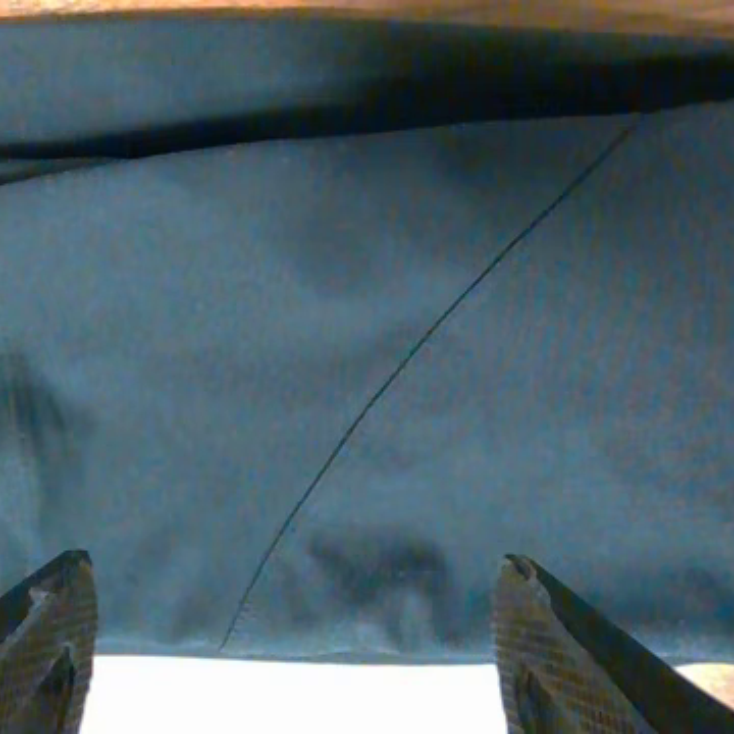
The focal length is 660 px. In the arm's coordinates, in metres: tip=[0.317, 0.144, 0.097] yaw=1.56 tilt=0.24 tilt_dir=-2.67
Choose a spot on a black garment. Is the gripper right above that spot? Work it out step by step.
Black garment: pixel (549, 335)
Spot straight below the gripper: (337, 411)
Error right in the picture ~ 0.058 m
Error up in the picture ~ 0.024 m
Picture right, in the arm's axes = (cos(yaw), sin(yaw)) = (cos(1.56), sin(1.56)) = (0.011, 1.000)
Picture up, in the arm's axes = (-sin(yaw), cos(yaw)) = (-1.000, 0.011)
Move = error right * picture right + error up * picture up = 0.058 * (0.011, 1.000) + 0.024 * (-1.000, 0.011) = (-0.023, 0.058) m
Target = tip + move = (0.317, 0.144) + (-0.023, 0.058) = (0.294, 0.202) m
Distance to move = sqrt((-0.023)**2 + 0.058**2) = 0.062 m
Lined up (within 0.02 m)? 0.062 >= 0.02, so no
